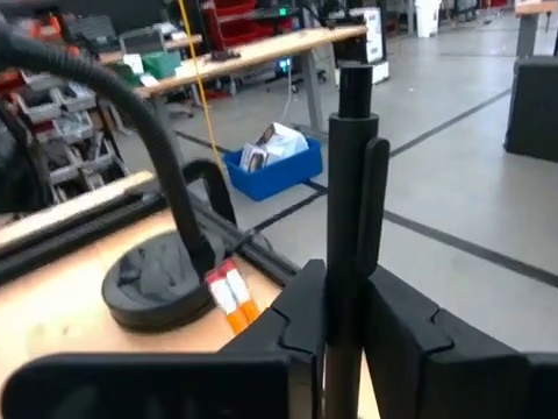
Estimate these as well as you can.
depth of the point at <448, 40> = 520.9 cm
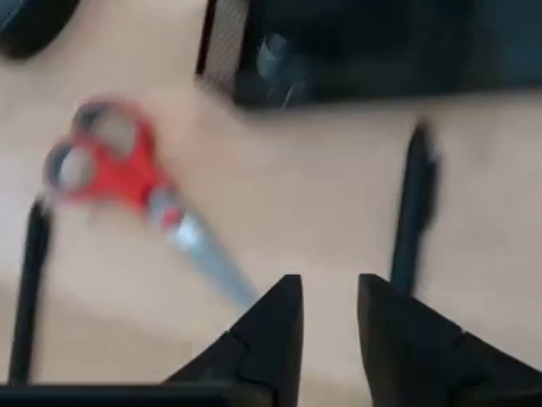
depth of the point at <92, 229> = 27.9 cm
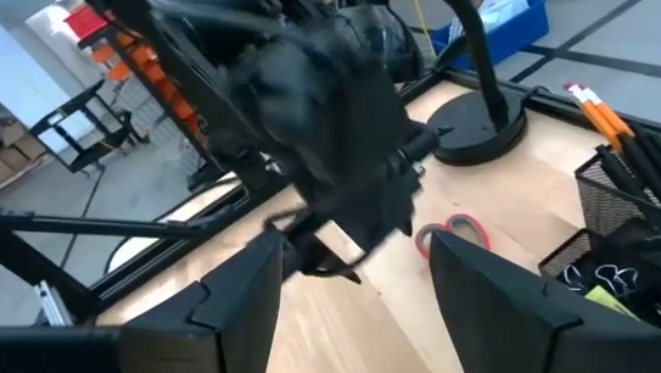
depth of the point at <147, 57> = 226.8 cm
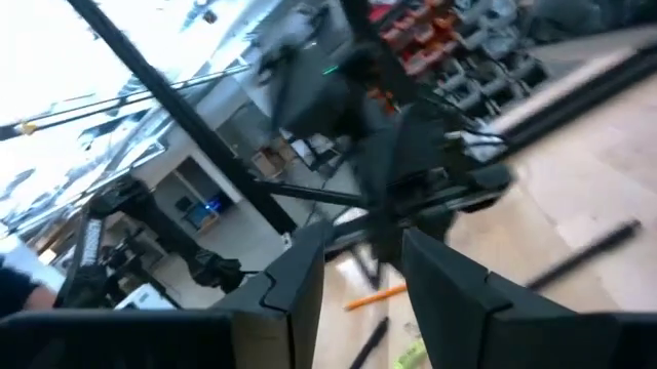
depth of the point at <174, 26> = 389.1 cm
